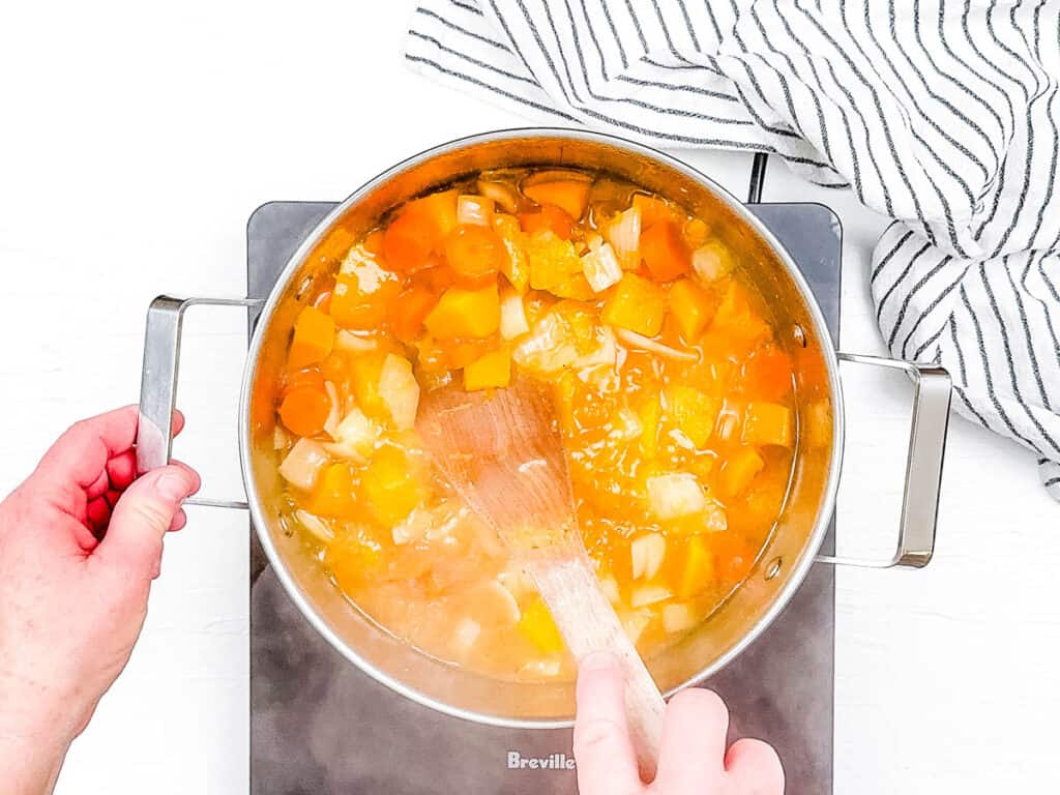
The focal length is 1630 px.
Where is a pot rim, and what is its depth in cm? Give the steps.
Pixel: (519, 135)
Edge pixels: (243, 466), (836, 363)
Size in the image = sqrt((836 - 243)**2 + (466 - 363)**2) = 602 px
Actual size ~ 24.8 cm
Depth = focal length * actual size / size in the image = 1630 * 24.8 / 602 = 67.1 cm
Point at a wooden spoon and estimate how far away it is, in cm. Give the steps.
Pixel: (537, 523)
Edge pixels: (454, 386), (655, 764)
Size in the image = sqrt((655 - 454)**2 + (764 - 386)**2) = 428 px
Actual size ~ 19.1 cm
Depth = focal length * actual size / size in the image = 1630 * 19.1 / 428 = 72.7 cm
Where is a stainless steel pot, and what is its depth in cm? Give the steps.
Pixel: (792, 333)
Edge pixels: (143, 396), (938, 453)
Size in the image = sqrt((938 - 143)**2 + (453 - 396)**2) = 797 px
Actual size ~ 34.2 cm
Depth = focal length * actual size / size in the image = 1630 * 34.2 / 797 = 69.9 cm
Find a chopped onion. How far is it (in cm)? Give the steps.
Pixel: (653, 346)
Edge pixels: (615, 333), (698, 360)
Size in the image = sqrt((698 - 615)**2 + (360 - 333)**2) = 87 px
Actual size ~ 3.9 cm
Depth = focal length * actual size / size in the image = 1630 * 3.9 / 87 = 73.1 cm
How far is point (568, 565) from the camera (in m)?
0.71
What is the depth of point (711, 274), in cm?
73.0
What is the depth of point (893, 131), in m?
0.74
